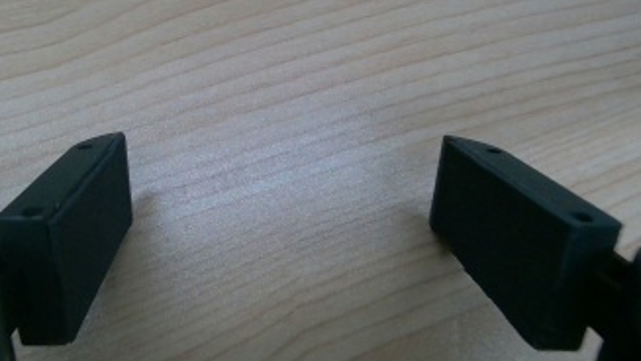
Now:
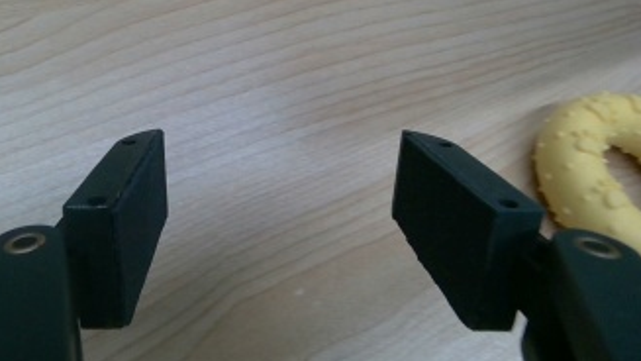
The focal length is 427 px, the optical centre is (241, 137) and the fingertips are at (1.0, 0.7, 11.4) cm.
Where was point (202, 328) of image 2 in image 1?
out of view
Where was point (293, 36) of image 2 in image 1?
[386, 23]
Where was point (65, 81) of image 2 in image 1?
[109, 76]
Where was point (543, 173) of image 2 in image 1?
out of view
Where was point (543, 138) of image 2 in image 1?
out of view
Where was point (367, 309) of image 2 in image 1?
out of view
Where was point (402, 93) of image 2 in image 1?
[540, 91]
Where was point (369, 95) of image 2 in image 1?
[493, 94]
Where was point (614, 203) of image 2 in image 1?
out of view
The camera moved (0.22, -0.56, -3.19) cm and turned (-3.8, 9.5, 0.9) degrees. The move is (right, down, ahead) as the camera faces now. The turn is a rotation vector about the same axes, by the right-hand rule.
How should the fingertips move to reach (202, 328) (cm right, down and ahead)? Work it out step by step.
Same point in image 1: out of view, so can't triangulate
Depth ≈ 11.9 cm
Right of the camera = (x - centre x) · depth / focal length = (202 - 241) · 11.9 / 427 = -1.1 cm
Down from the camera = (y - centre y) · depth / focal length = (328 - 137) · 11.9 / 427 = 5.3 cm
Offset = (right, down, depth) - fingertips = (-1.1, 5.3, 11.9) - (1.0, 0.7, 11.4) = (-2.1, 4.6, 0.5) cm
Between the fingers? no
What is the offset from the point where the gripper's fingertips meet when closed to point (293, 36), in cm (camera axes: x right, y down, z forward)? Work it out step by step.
Same point in image 1: (386, 23)
Lens distortion: small
Without the rotation = (386, 23) rotated by (3.8, -9.5, -0.9) degrees = (311, -4)
Disparity in y = -4 - 36 = -40 px
Pixels from centre = -4 - 137 = -141 px
Depth = (focal length · move down - pixels from centre · move ahead) / disparity = (427 · (-0.56) - (-141) · (-3.19)) / (-40) = (-239.12 - 449.79) / (-40) = -688.91 / (-40) = 17.2 cm
Right of the camera = (x - centre x) · depth / focal length = (293 - 241) · 17.2 / 427 = 2.1 cm
Down from the camera = (y - centre y) · depth / focal length = (36 - 137) · 17.2 / 427 = -4.1 cm
Offset = (right, down, depth) - fingertips = (2.1, -4.1, 17.2) - (1.0, 0.7, 11.4) = (1.1, -4.8, 5.8) cm
Between the fingers? no
